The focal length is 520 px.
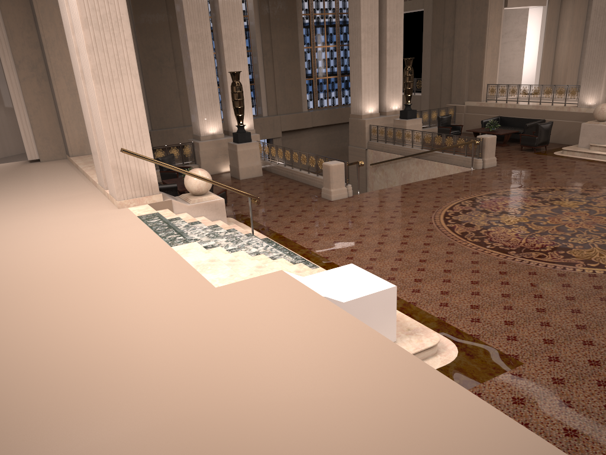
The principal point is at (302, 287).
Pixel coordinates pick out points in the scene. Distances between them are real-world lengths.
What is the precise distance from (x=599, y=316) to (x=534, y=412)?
7.47 feet

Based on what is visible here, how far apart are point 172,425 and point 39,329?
211 centimetres

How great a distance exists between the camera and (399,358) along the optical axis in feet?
12.7

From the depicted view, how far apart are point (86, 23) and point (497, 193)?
343 inches

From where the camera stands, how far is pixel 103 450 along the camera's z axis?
315cm

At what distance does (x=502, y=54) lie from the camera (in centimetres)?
2439

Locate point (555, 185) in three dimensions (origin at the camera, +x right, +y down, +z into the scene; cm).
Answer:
(579, -234, 1196)

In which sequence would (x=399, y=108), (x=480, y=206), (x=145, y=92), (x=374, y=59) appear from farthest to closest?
(x=145, y=92) → (x=399, y=108) → (x=374, y=59) → (x=480, y=206)

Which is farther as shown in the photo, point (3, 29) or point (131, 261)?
point (3, 29)

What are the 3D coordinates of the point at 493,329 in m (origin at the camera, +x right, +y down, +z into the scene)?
(2.24, 0.50, 6.12)

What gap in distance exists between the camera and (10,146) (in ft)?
63.4

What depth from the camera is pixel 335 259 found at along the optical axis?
8503 mm

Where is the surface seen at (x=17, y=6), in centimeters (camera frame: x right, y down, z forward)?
(-666, -655, 1216)

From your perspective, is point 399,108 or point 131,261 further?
point 399,108

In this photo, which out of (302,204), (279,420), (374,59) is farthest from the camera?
(374,59)

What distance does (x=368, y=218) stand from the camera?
10454 mm

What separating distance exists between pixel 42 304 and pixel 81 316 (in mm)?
622

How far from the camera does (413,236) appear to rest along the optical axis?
9.30 m

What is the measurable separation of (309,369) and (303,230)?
6.41m

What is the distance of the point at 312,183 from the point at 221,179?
2920 millimetres

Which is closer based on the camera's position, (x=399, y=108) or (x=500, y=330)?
(x=500, y=330)

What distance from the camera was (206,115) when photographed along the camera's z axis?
1516 cm

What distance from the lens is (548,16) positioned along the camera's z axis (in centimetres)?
2054
